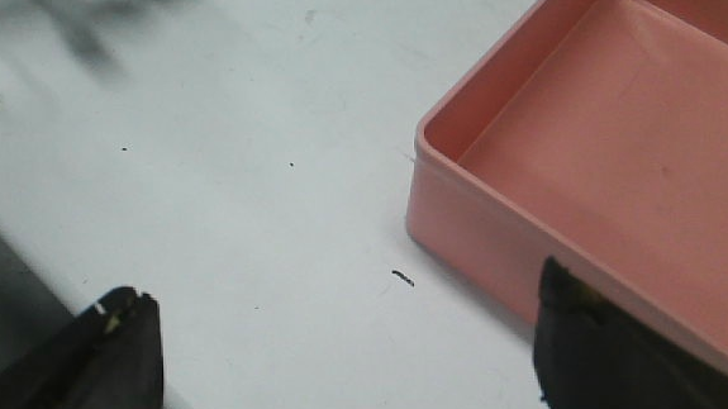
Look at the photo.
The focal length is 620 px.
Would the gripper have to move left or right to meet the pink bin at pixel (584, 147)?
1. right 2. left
1. right
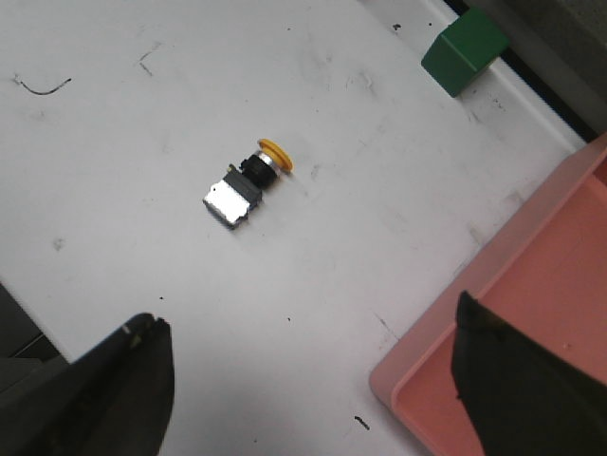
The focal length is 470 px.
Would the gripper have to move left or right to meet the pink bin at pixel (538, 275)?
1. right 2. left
1. right
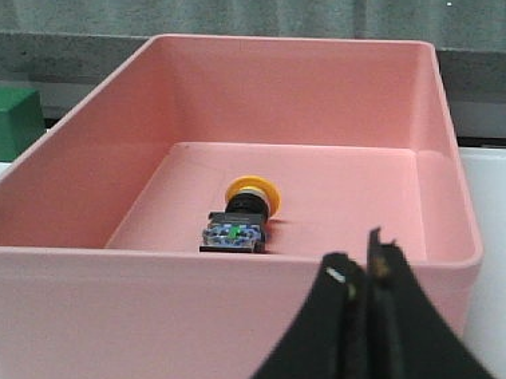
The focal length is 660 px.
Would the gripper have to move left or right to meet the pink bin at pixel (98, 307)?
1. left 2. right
1. left
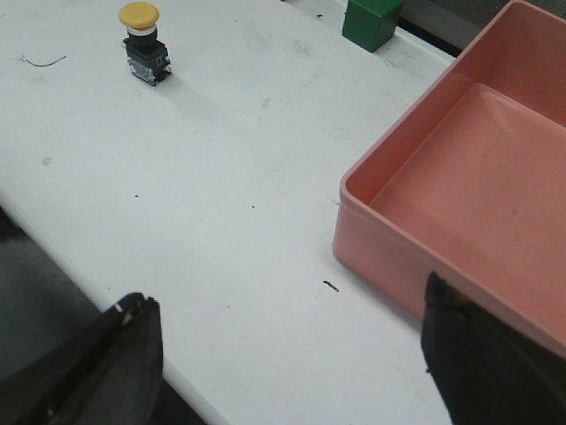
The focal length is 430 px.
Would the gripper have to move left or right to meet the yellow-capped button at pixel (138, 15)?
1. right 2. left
2. left
